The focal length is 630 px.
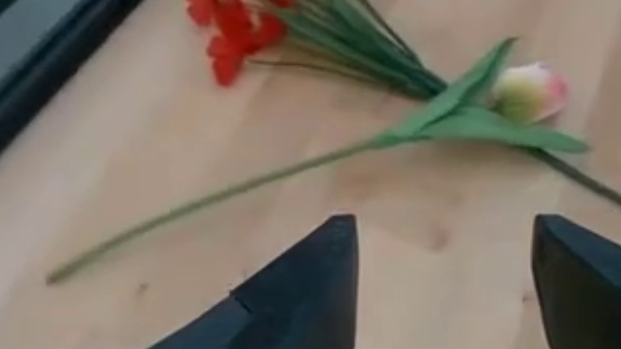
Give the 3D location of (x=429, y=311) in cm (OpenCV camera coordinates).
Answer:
(5.8, 6.6, 30.0)

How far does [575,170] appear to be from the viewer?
0.326 meters

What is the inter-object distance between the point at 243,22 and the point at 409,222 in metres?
0.169

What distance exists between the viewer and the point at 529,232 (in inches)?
12.38

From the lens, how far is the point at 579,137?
0.339m

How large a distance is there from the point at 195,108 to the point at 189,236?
84 millimetres

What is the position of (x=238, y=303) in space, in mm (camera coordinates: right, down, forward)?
(-8, 15, 75)

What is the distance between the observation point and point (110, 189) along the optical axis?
0.360 m

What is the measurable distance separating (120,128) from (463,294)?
0.719 feet

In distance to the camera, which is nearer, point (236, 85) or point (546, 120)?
point (546, 120)

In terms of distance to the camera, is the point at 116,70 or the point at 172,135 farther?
the point at 116,70

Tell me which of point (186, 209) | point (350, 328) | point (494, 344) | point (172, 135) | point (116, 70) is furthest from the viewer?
point (116, 70)

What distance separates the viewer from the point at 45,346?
318mm

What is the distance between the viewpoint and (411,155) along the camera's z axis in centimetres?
34.8

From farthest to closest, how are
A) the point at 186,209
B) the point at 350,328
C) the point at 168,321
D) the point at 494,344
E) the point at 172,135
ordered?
the point at 172,135, the point at 186,209, the point at 168,321, the point at 494,344, the point at 350,328

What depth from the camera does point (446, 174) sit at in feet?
1.108

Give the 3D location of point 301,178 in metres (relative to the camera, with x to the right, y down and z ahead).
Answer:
(-0.004, 0.002, 0.349)

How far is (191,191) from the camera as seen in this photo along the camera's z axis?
0.353 m

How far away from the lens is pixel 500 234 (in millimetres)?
316

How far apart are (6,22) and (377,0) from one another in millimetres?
1672

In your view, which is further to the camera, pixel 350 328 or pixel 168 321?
pixel 168 321

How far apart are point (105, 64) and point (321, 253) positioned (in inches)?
14.02

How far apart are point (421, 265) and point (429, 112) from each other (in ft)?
0.262
